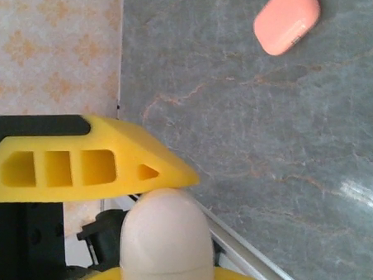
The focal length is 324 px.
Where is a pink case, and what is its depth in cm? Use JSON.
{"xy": [286, 15], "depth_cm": 27.3}
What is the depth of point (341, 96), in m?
0.265
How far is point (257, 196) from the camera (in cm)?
36.3
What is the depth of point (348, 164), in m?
0.269
